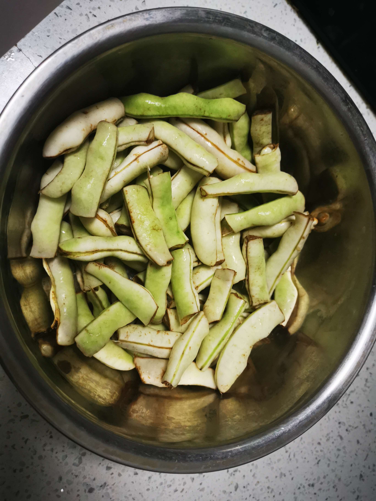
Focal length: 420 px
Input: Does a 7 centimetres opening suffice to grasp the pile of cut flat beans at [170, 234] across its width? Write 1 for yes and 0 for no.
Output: 0
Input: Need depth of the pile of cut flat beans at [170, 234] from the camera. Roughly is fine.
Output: About 24 centimetres from the camera.
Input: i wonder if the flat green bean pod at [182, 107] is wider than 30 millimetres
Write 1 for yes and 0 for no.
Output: 0
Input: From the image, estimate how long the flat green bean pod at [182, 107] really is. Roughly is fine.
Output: Around 7 centimetres long.
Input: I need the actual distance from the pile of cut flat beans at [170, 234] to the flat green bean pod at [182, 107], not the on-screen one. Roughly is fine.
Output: Looks like 7 centimetres.
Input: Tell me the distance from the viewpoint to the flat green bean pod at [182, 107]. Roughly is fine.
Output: Close to 24 centimetres.
